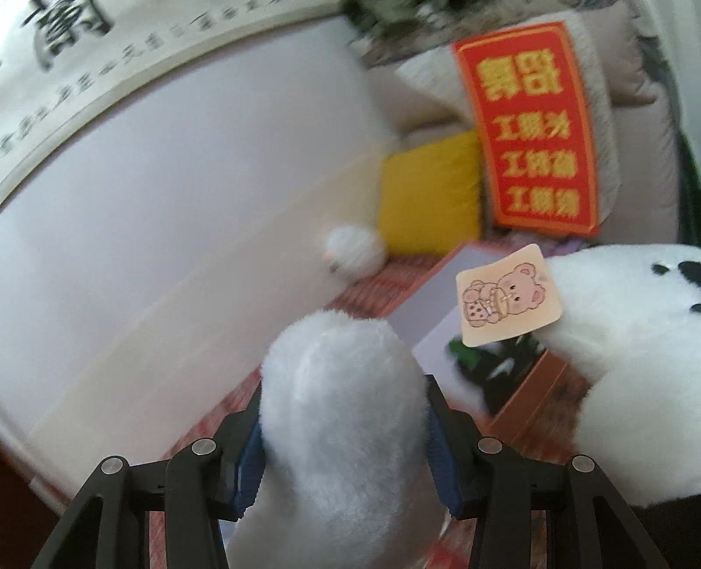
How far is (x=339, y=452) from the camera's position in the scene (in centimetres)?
8.3

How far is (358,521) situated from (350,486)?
0.066 ft

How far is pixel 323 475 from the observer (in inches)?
3.29

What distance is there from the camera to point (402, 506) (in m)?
0.09

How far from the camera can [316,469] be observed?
0.08 metres

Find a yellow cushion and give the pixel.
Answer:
(430,197)

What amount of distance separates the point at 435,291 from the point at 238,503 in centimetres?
45.8

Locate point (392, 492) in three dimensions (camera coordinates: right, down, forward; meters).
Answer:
(0.016, 0.078, 0.085)

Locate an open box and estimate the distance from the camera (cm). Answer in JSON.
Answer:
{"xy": [438, 301], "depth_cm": 47.1}

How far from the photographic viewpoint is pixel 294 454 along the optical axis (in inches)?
3.40

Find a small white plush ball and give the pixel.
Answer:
(352,249)

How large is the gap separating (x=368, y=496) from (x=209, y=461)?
0.192 feet

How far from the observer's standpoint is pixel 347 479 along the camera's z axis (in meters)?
0.08

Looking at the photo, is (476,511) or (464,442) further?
(464,442)

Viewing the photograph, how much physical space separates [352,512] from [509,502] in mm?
61

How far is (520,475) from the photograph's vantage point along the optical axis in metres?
0.05

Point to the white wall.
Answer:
(175, 218)

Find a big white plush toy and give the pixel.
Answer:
[635, 350]

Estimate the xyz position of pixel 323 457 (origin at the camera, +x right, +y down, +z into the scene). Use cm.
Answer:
(-0.9, 5.8, 8.4)

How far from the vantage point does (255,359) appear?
2.350 ft

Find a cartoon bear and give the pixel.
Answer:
(508, 298)
